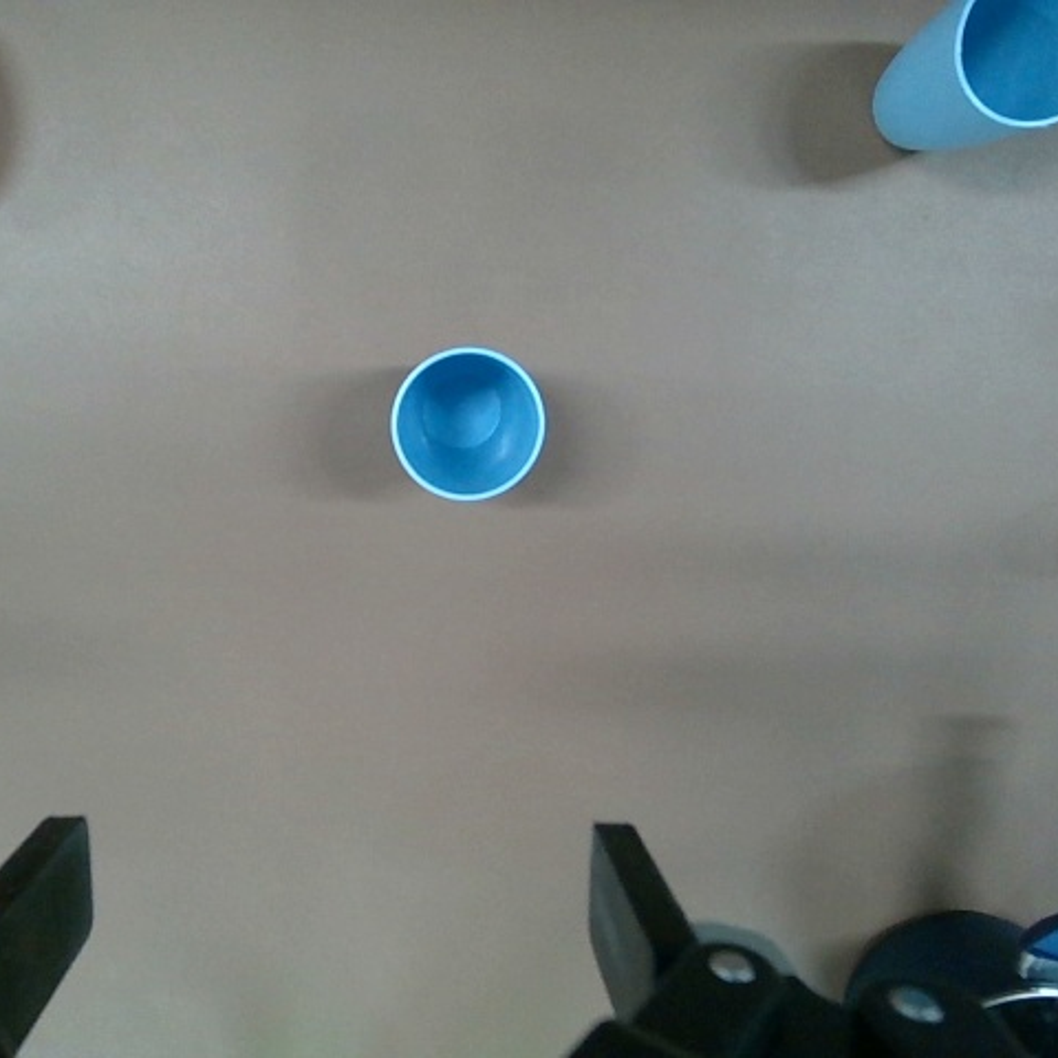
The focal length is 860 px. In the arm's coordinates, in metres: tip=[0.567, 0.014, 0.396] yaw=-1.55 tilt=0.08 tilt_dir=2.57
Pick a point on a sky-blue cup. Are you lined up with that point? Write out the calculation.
Sky-blue cup: pixel (468, 424)
Where the gripper would land: (409, 511)
Error right in the picture ≈ 0.038 m
Error up in the picture ≈ 0.057 m
Picture right, in the arm's axes = (cos(yaw), sin(yaw)) = (cos(-1.55), sin(-1.55)) = (0.021, -1.000)
Picture up, in the arm's axes = (-sin(yaw), cos(yaw)) = (1.000, 0.021)
Move = error right · picture right + error up · picture up = 0.038 · (0.021, -1.000) + 0.057 · (1.000, 0.021) = (0.058, -0.037) m
New position = tip + move = (0.567, 0.014) + (0.058, -0.037) = (0.625, -0.023) m
Length of the move = √(0.058² + (-0.037)²) = 0.069 m
Lined up (within 0.02 m)? 0.069 ≥ 0.02, so no
